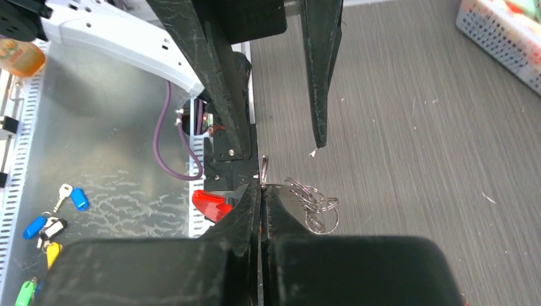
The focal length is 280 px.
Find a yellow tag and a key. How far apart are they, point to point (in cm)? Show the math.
Yellow tag: at (53, 247), depth ≈ 48.5 cm
Key: at (64, 191), depth ≈ 51.9 cm
Gap across the image ≈ 9.4 cm
Depth gap = 51.9 - 48.5 = 3.4 cm
Distance = sqrt(gap across the image^2 + depth gap^2) = sqrt(9.4^2 + 3.4^2) = 10.0 cm
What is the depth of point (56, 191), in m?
0.523
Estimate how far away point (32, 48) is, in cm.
57.3
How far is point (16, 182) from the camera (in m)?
0.537
